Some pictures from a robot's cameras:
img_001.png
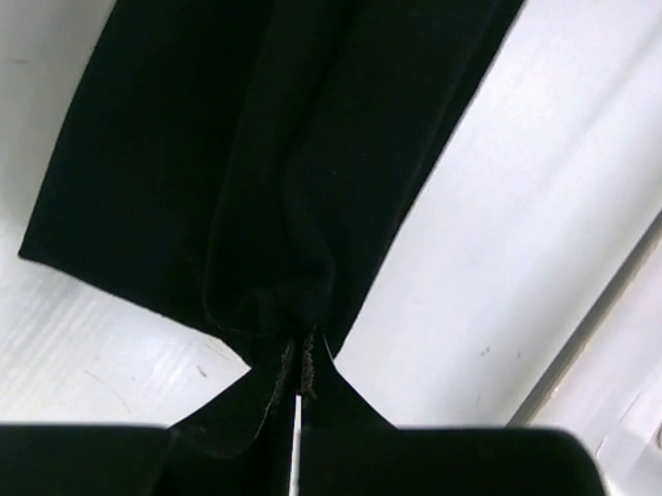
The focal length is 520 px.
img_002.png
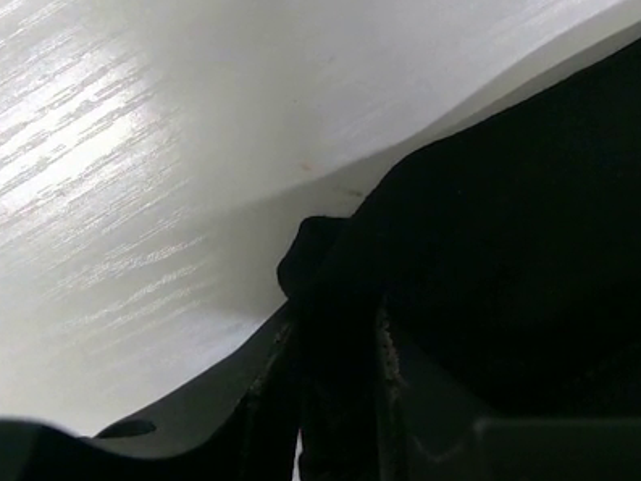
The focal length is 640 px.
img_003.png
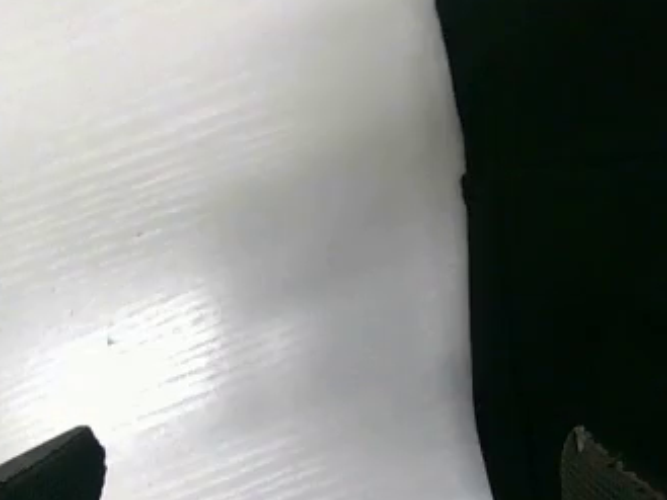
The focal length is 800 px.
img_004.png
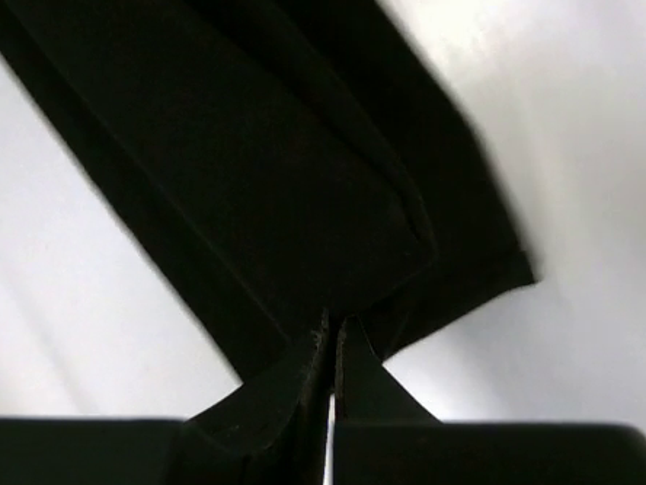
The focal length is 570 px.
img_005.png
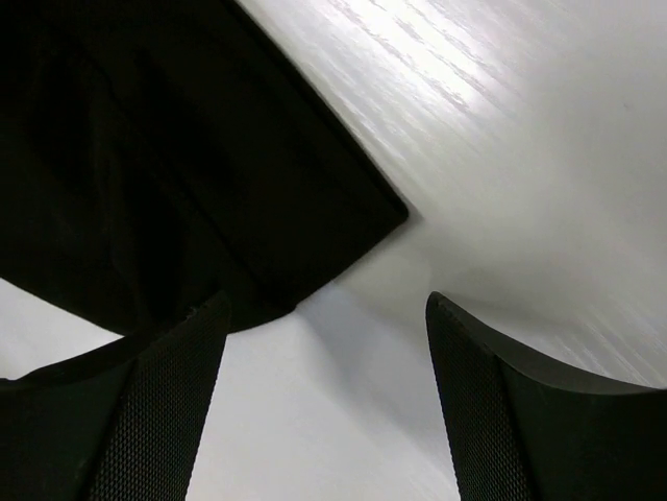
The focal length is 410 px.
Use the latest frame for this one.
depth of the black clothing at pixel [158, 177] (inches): 7.3
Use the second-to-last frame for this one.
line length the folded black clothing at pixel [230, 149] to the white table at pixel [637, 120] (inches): 6.4
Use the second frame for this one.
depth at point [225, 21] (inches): 5.0
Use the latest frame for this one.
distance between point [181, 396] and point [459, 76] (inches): 4.8
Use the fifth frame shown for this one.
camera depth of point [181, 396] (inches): 4.2
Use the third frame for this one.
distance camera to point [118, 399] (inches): 9.9
